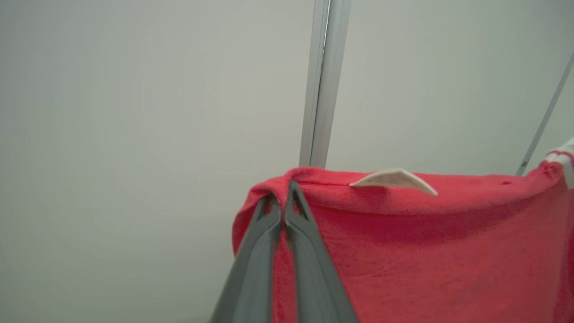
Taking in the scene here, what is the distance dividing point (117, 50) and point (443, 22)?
0.613m

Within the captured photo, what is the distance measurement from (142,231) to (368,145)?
52.2 centimetres

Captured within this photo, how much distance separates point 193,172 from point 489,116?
0.829m

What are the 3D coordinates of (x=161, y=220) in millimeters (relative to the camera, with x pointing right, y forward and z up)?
(-247, 437, -127)

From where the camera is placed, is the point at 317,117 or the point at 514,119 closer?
the point at 317,117

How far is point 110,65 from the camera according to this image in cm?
31.4

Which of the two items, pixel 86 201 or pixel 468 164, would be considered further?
pixel 468 164

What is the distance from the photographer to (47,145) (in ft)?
1.071

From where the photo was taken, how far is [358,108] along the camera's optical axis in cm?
48.4

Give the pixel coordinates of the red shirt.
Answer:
[426,250]

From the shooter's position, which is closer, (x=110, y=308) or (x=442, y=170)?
(x=110, y=308)

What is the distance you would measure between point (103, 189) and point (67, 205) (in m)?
0.066

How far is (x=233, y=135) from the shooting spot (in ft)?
1.366

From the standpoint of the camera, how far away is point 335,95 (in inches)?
17.62

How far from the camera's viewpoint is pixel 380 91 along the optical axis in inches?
18.96

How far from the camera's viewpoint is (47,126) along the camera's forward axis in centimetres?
31.7

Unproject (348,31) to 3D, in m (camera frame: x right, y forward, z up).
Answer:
(0.113, 0.399, 0.227)

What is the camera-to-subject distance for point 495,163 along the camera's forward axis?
751 millimetres
